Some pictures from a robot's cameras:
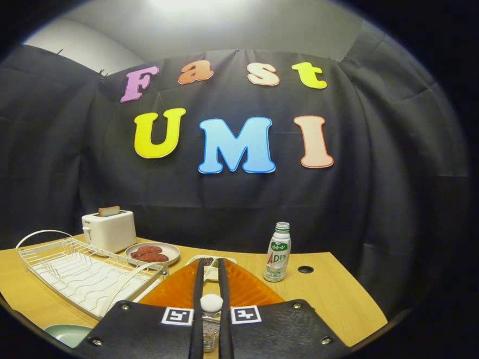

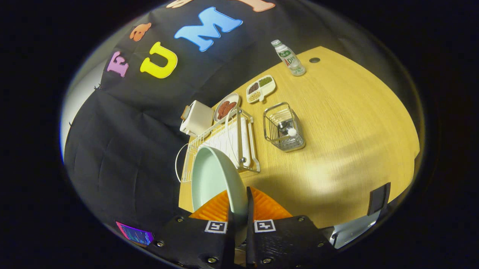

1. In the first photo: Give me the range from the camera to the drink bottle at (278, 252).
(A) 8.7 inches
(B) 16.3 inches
B
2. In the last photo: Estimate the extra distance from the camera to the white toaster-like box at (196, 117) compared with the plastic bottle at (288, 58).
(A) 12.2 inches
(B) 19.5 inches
A
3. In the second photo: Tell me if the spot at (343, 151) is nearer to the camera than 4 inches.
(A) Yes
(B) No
B
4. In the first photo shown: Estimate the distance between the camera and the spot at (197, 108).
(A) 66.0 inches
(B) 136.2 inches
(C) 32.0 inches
C
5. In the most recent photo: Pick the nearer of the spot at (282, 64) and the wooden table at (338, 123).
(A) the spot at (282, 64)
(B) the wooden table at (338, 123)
B
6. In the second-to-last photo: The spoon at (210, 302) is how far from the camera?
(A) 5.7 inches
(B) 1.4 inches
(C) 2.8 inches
C
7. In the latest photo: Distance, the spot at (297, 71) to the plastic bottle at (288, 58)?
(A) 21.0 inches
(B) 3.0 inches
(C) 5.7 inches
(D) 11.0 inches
B
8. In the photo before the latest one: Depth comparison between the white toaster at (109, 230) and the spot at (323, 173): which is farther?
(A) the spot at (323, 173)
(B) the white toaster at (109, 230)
A
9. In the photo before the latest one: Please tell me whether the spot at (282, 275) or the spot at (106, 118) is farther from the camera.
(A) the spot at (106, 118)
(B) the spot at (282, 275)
A
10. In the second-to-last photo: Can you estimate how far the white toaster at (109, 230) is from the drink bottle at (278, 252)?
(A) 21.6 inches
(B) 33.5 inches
A
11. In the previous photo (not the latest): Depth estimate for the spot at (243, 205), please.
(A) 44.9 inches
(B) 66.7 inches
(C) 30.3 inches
C
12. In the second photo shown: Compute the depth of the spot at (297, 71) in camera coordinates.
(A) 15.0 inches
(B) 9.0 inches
A
